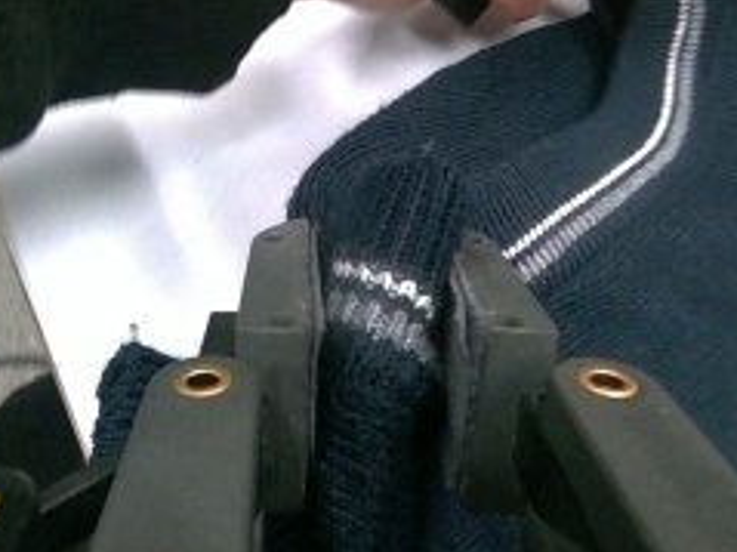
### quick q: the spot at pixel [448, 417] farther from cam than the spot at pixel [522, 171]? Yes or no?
no

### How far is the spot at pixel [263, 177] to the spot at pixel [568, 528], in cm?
approx. 13.6 centimetres

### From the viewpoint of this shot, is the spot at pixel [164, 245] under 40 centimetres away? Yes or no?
yes

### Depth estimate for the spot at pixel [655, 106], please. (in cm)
approx. 19.7 centimetres

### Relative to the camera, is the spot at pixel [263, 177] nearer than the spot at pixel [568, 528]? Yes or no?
no

